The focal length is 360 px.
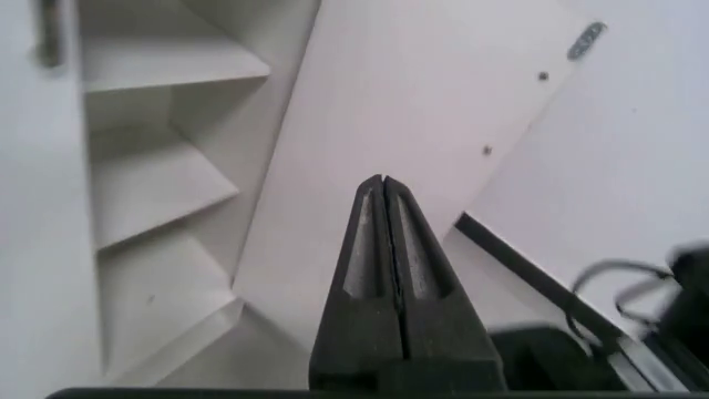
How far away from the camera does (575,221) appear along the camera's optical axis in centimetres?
89.6

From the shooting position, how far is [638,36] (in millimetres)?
750

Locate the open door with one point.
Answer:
[421,111]

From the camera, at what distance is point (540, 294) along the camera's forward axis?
997mm

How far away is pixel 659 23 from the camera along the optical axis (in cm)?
73.1

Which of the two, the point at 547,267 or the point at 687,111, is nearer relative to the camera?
the point at 687,111

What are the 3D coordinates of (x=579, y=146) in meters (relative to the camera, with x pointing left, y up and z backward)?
(-0.553, 0.141, -0.852)

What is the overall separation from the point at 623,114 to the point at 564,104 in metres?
0.12

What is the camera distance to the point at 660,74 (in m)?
0.76

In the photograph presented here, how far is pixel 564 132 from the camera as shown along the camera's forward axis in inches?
33.81

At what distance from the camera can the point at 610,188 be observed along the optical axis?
84.6 centimetres

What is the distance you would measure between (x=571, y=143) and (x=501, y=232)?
0.29 metres

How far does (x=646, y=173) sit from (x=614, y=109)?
168 mm

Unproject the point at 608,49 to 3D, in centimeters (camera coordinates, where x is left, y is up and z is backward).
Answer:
(-56.9, 34.3, -77.5)

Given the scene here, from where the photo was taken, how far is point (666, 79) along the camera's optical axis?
758mm

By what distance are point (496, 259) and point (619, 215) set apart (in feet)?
1.06

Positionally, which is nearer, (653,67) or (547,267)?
(653,67)
